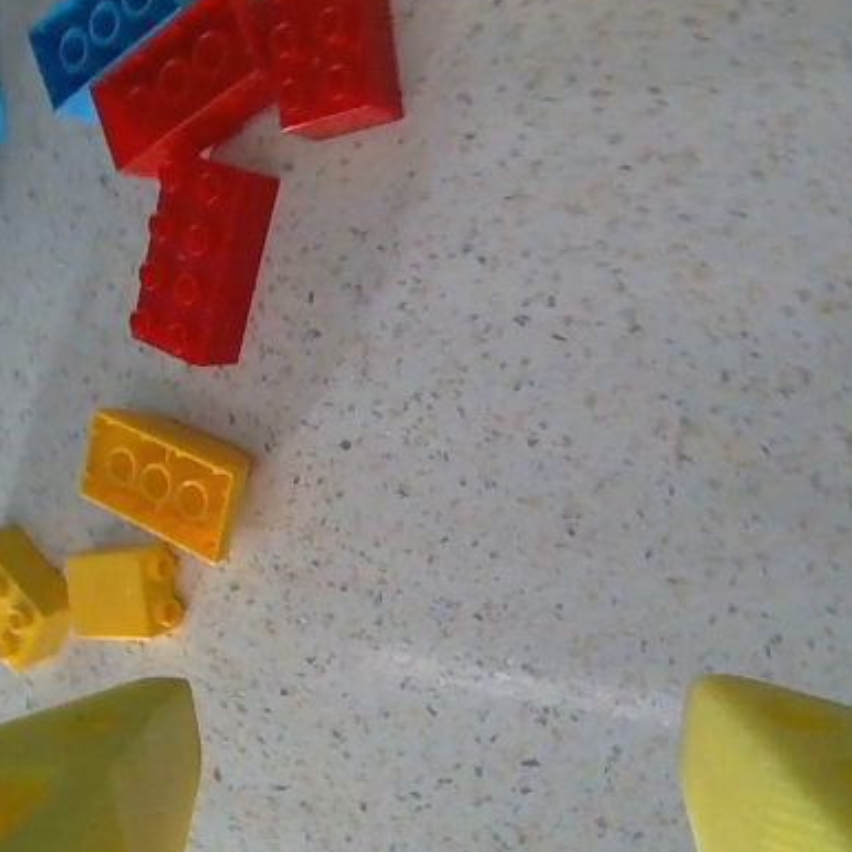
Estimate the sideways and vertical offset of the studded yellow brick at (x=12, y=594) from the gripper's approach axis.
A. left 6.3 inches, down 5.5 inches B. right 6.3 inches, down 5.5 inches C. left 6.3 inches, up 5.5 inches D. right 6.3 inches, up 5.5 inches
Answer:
A. left 6.3 inches, down 5.5 inches
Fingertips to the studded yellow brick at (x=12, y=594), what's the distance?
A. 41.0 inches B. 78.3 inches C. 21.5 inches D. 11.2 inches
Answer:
D. 11.2 inches
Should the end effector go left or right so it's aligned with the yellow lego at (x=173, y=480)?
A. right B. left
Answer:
B. left
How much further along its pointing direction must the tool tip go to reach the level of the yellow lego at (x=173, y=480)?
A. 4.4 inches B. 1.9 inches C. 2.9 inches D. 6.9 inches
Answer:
D. 6.9 inches
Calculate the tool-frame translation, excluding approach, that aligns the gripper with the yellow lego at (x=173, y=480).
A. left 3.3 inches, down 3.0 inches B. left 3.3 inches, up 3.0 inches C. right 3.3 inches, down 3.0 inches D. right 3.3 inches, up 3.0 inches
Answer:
A. left 3.3 inches, down 3.0 inches
